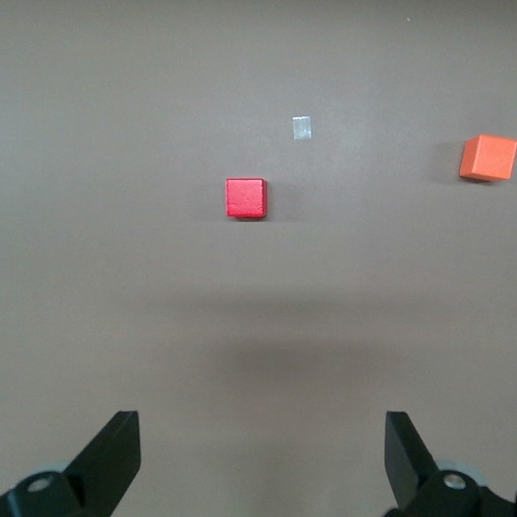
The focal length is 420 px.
Estimate how far the red block at column 247, row 193 sits to the left or right of the gripper tips. Measure in centimeters.
Answer:
4.6 cm to the left or so.
Does the TCP fall short of the red block at column 247, row 193 after 70 cm along its heading? (Y/N)
Answer:
N.
Which direction along the image's vertical axis must the gripper shift to point at the red block at column 247, row 193?
Answer:
Up, in its own frame.
